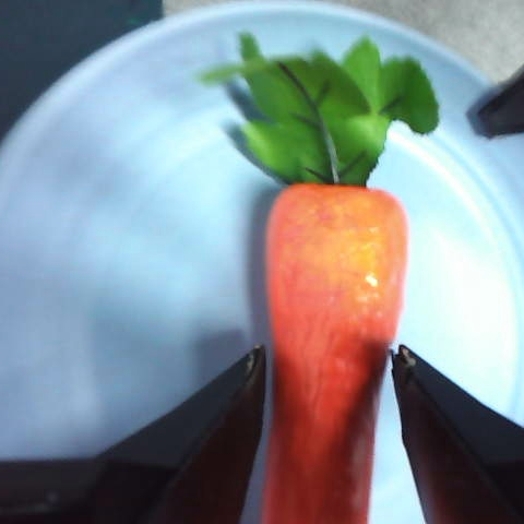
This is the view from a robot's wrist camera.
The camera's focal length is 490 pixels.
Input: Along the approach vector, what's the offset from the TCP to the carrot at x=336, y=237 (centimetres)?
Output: 1.9 cm
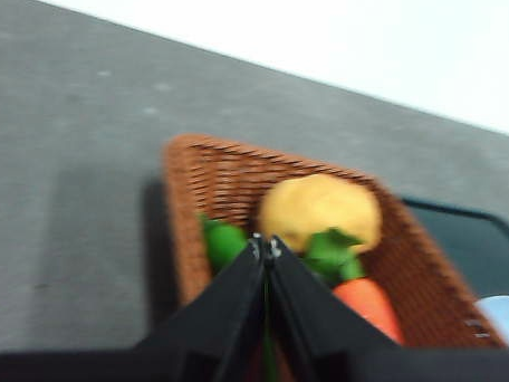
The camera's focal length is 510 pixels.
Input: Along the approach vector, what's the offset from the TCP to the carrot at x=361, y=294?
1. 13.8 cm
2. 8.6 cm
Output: 1. 13.8 cm
